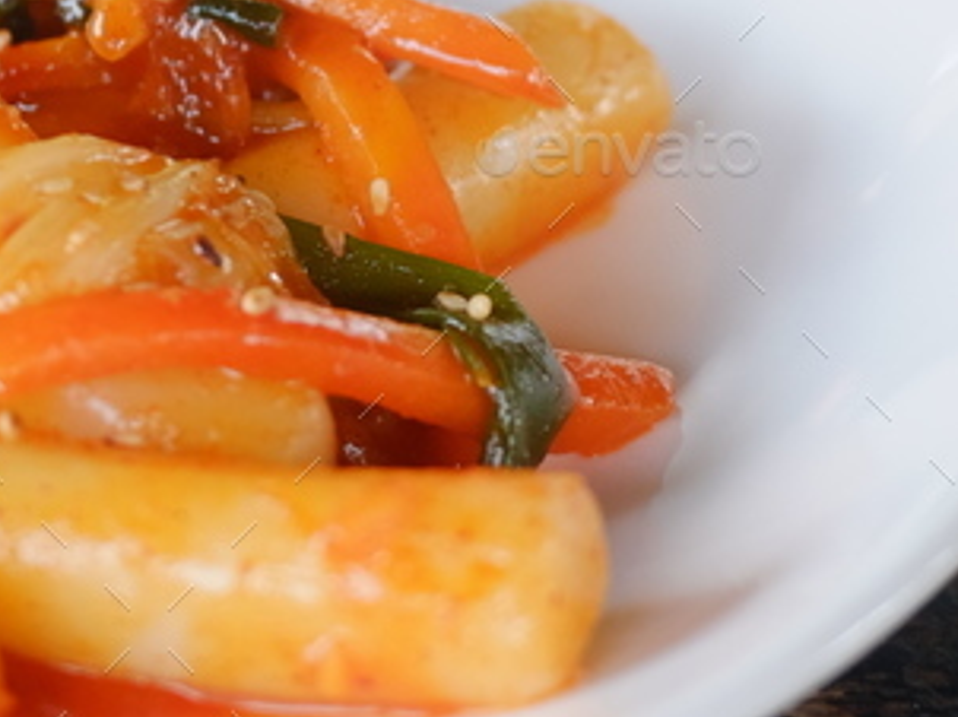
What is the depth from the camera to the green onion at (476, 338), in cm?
37.5
